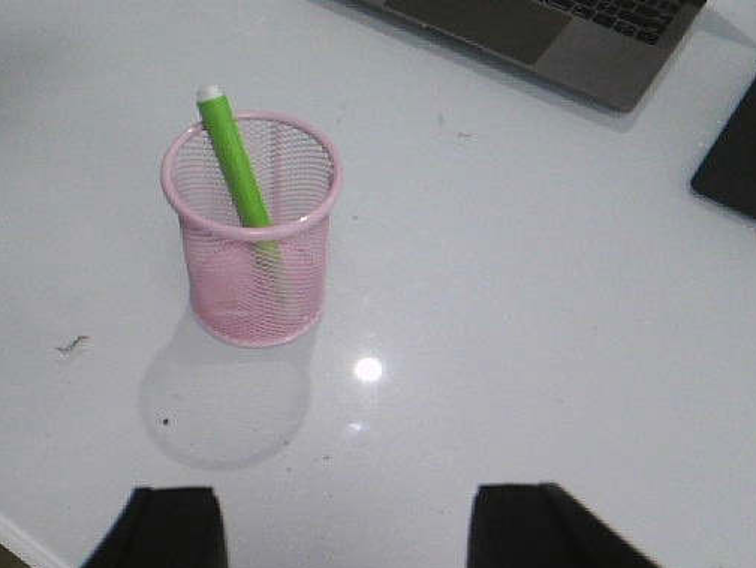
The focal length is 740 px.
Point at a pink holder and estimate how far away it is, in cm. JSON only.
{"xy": [255, 276], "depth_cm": 37.0}
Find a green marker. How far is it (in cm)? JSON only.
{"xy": [211, 101], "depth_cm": 36.2}
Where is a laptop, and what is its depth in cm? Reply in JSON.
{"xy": [601, 48], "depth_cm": 58.9}
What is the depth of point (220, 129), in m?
0.370
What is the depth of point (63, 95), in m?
0.541
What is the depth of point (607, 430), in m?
0.403
